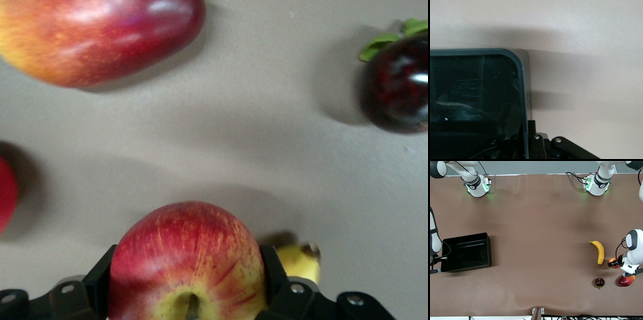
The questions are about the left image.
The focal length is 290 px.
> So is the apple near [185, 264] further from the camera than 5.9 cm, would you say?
yes
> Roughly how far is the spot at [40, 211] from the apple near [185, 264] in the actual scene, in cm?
15.7 cm
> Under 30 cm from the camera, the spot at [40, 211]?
yes
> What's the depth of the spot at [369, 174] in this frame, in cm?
21.0 cm
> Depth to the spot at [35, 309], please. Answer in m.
0.104 m
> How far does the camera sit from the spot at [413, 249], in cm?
22.2 cm
